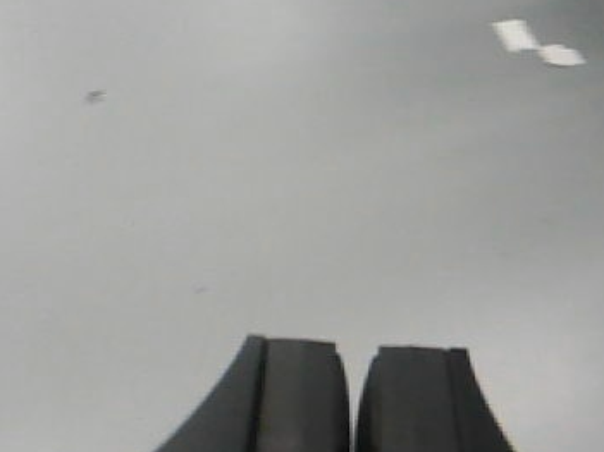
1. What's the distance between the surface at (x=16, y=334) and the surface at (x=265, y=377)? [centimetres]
about 112.1 centimetres
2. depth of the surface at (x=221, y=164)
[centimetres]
about 130.6 centimetres
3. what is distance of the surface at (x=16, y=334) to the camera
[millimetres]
about 1161 millimetres
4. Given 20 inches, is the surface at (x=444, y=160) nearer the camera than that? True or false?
false
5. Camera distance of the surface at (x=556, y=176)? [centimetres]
about 136.4 centimetres
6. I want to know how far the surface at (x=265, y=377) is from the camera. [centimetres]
about 11.2 centimetres
